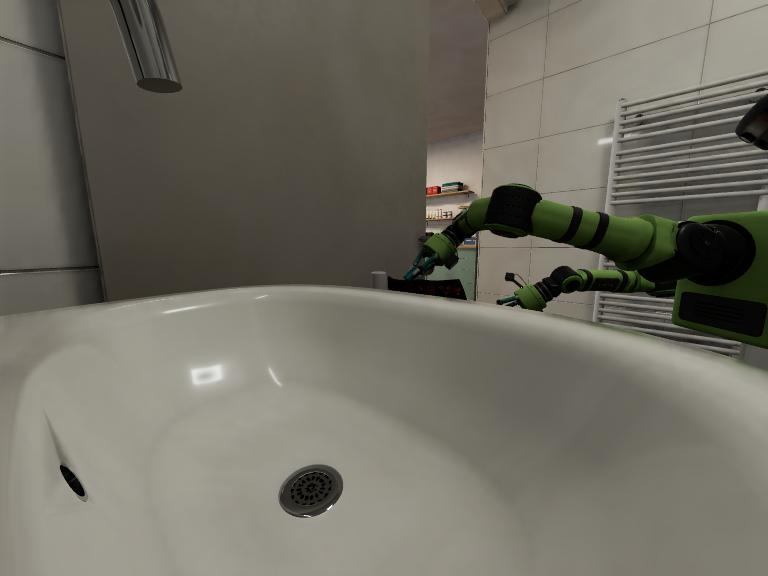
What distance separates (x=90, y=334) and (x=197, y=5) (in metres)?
0.577

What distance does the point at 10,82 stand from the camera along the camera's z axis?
380 mm

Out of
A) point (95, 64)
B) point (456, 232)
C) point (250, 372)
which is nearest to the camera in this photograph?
point (250, 372)

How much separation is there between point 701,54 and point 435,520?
1962mm

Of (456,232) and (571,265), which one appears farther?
(571,265)

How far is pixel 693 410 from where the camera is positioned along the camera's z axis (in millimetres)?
137

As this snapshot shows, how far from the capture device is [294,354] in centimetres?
39.5

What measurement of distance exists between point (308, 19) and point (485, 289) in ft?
5.315

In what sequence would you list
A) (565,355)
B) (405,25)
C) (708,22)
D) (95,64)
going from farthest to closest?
(708,22) → (405,25) → (95,64) → (565,355)

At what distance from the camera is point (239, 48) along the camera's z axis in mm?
549

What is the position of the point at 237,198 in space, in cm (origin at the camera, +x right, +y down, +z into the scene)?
(-29.2, -17.8, 57.3)

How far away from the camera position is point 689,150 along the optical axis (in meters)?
1.183

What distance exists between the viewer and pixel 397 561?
18.7cm

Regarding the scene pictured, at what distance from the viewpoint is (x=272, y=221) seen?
63.3cm

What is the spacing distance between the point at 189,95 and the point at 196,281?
32.3cm

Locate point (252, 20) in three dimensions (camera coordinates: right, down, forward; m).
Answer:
(-0.257, -0.523, 0.562)

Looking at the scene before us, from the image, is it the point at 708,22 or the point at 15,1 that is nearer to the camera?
the point at 15,1

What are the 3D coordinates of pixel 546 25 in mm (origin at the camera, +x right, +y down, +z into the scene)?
(852, -1376, 1507)

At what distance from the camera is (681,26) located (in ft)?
3.972

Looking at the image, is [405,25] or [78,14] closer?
[78,14]

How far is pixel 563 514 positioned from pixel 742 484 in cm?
9.3

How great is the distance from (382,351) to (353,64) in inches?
31.34

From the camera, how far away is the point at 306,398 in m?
0.357
